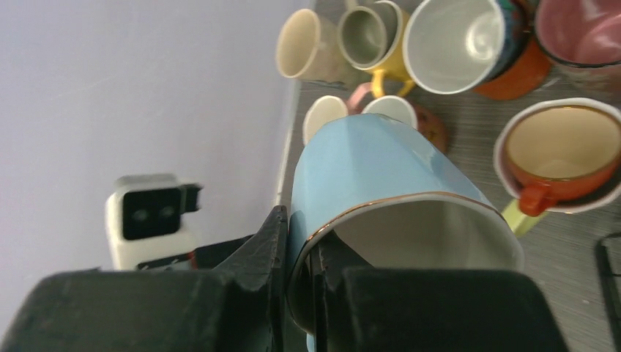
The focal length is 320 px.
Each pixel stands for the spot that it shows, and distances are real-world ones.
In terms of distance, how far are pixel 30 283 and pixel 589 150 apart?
73.5cm

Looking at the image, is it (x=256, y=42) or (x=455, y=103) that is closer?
(x=455, y=103)

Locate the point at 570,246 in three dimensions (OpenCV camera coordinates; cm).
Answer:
(25.5, 6.5, 30.3)

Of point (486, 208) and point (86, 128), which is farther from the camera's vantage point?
point (86, 128)

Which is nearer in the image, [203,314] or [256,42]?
[203,314]

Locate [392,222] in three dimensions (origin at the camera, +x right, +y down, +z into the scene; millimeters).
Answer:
(43, 21, 159)

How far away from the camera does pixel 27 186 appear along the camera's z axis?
0.483 meters

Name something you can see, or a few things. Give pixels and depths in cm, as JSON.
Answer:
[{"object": "pink mug", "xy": [586, 37], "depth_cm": 29.1}]

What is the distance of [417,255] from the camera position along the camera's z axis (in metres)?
0.156

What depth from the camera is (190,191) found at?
0.777 ft

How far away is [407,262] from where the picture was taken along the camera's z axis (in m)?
0.157

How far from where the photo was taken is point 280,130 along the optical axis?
73.7 cm

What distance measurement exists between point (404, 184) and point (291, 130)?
57.9cm

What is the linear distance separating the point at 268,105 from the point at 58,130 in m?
0.385

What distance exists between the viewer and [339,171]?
12.0 centimetres

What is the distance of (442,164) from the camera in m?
0.122

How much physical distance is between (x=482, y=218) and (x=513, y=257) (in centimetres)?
1.7

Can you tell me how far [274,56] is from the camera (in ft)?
2.274
